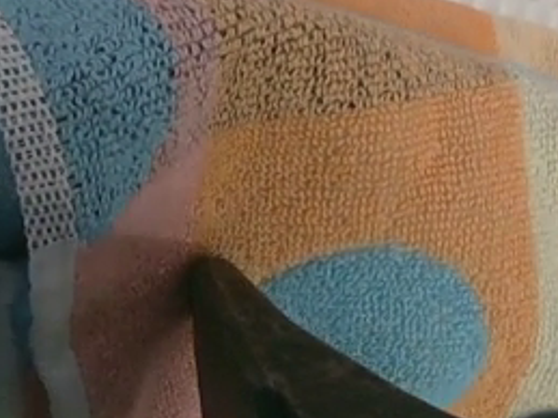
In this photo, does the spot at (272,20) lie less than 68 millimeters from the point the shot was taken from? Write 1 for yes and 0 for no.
0
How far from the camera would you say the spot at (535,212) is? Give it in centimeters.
Depth: 17.0 centimeters.
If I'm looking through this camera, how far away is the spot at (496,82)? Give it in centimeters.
Roughly 16.3 centimeters from the viewpoint.
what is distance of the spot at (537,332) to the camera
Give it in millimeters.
That's 173 millimeters.
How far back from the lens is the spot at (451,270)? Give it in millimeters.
It's about 162 millimeters away.
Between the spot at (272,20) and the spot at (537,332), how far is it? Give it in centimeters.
That's roughly 8.1 centimeters.
